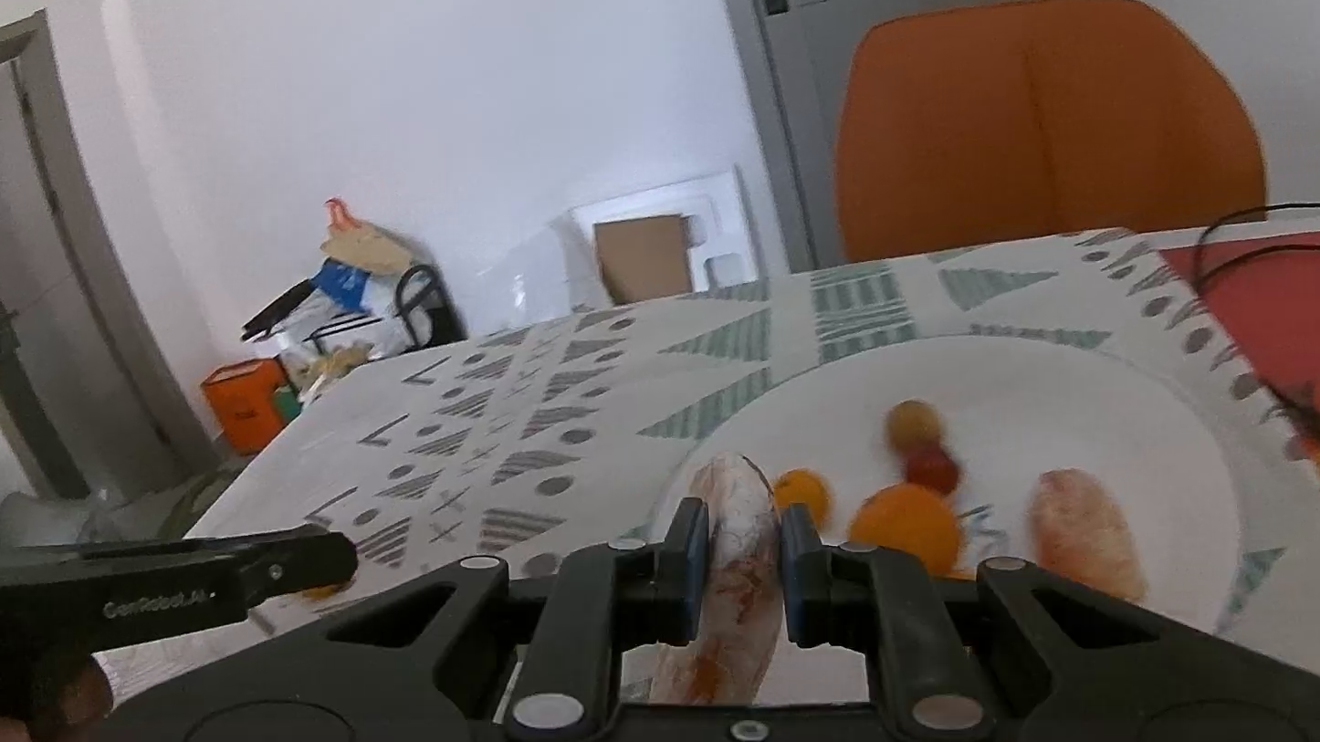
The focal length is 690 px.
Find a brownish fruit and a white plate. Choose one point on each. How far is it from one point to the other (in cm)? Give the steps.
Brownish fruit: at (915, 426), depth ≈ 27.9 cm
White plate: at (1027, 410), depth ≈ 27.4 cm
Difference in the image plane ≈ 4.9 cm
Depth difference = 27.9 - 27.4 = 0.5 cm
Total distance = √(difference in the image plane² + depth difference²) = √(4.9² + 0.5²) = 4.9 cm
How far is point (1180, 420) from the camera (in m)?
0.22
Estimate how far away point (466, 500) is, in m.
0.34
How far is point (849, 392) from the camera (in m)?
0.30
